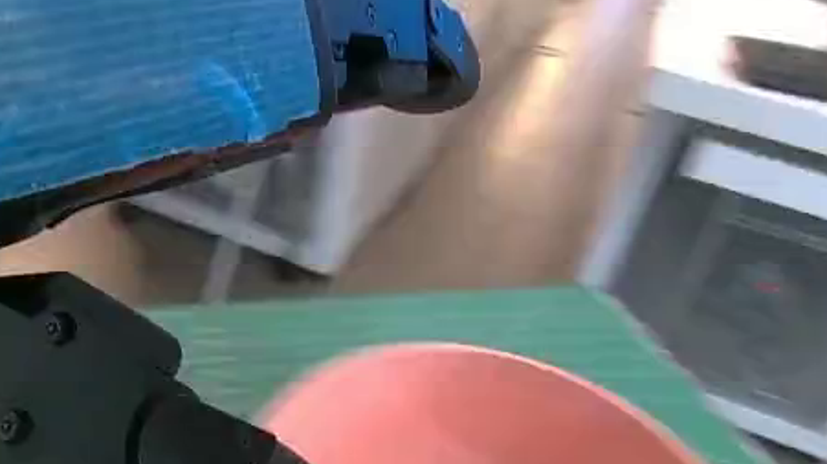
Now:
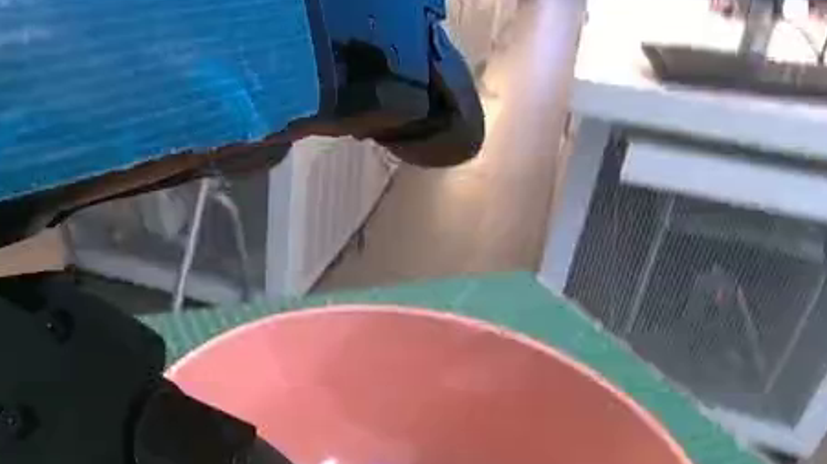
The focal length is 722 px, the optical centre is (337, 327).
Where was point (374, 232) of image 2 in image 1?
[422, 192]
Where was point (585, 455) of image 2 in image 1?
out of view
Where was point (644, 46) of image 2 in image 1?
[731, 39]
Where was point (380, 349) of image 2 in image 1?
[465, 384]
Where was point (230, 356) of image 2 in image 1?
[332, 388]
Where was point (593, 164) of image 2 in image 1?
[656, 155]
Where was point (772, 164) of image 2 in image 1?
out of view
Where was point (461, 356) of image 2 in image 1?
[540, 399]
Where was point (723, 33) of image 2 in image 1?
[818, 30]
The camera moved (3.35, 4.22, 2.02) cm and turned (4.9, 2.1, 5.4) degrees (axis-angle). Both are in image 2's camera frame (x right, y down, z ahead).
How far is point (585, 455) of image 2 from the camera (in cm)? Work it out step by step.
Same point in image 1: out of view, so can't triangulate
Depth ≈ 29.1 cm
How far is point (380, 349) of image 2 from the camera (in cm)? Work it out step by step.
Same point in image 1: (465, 384)
Lens distortion: small
Corrected for the turn = (465, 384) rotated by (-4.9, -2.1, -5.4) degrees = (447, 435)
Parallax in y = 435 - 349 = 86 px
Pixels from centre = 435 - 327 = 108 px
Depth = (focal length · move down - pixels from centre · move ahead) / parallax = (722 · 4.22 - 108 · 2.02) / 86 = (3046.84 - 218.16) / 86 = 2828.68 / 86 = 32.9 cm
